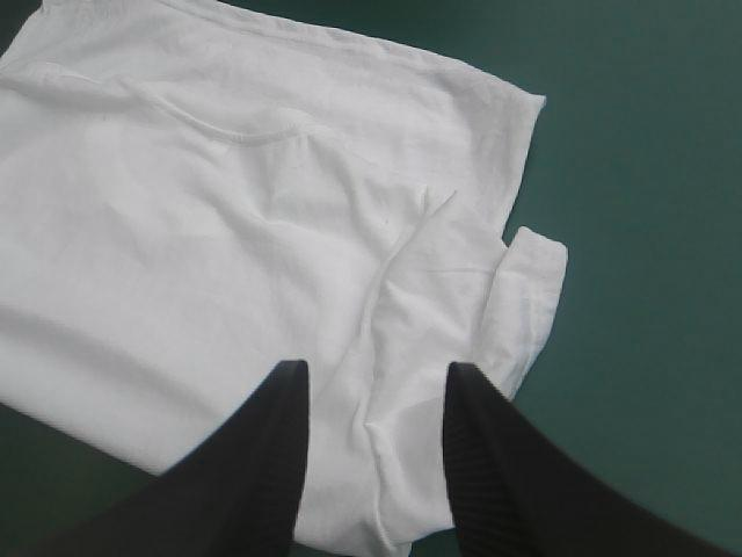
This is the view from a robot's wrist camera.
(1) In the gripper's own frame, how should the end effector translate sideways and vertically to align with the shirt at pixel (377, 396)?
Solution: 0.3 centimetres right / 12.3 centimetres down.
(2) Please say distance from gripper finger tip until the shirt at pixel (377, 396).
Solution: Approximately 21.6 centimetres.
